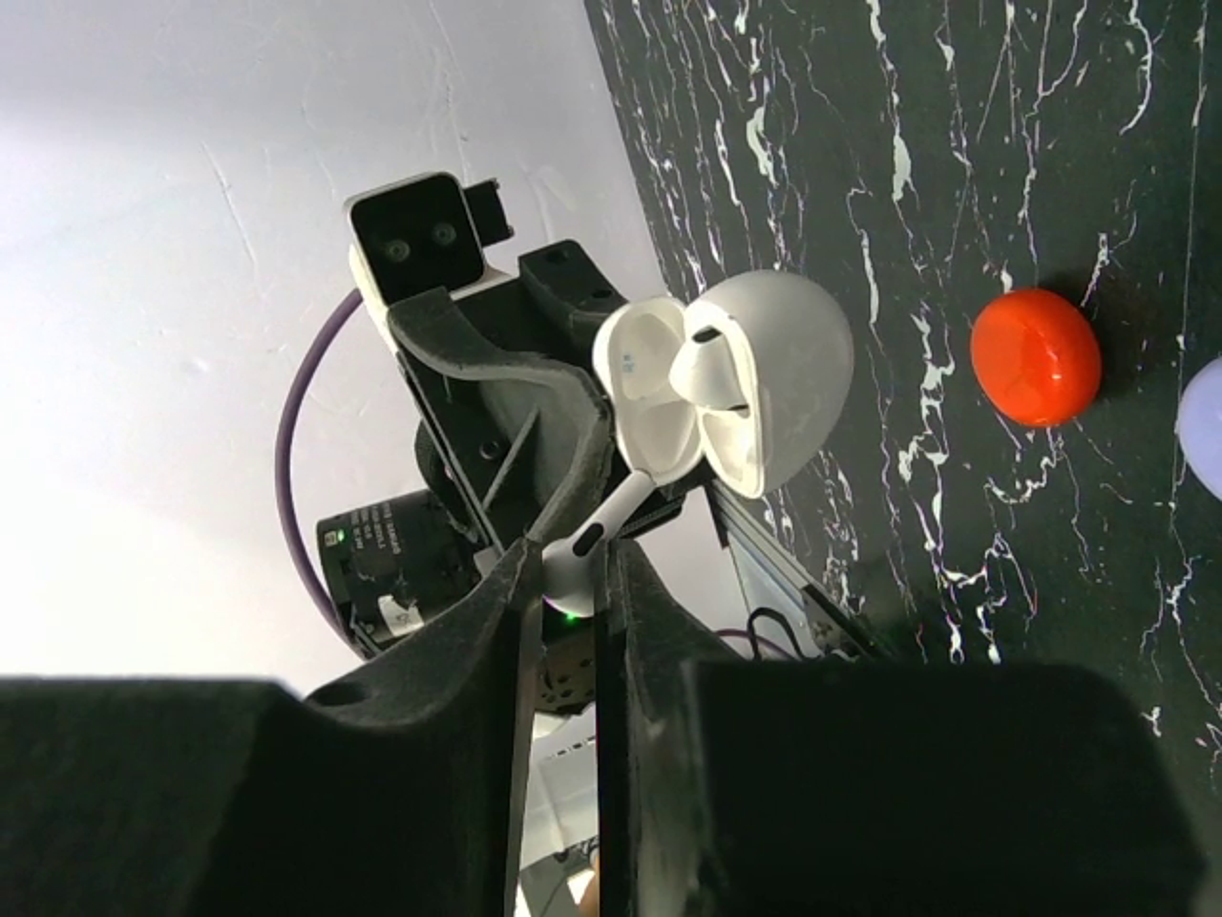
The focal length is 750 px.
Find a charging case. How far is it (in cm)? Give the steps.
Pixel: (732, 381)
Edge pixels: (618, 420), (853, 359)
Span in the image = sqrt((853 - 618)**2 + (420 - 359)**2) = 243 px
Real span ~ 5.0 cm
Depth = focal length * real span / span in the image = 750 * 5.0 / 243 = 15.4 cm
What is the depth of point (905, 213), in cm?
31.9
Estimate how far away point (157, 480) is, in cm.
67.7
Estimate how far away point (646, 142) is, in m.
0.590
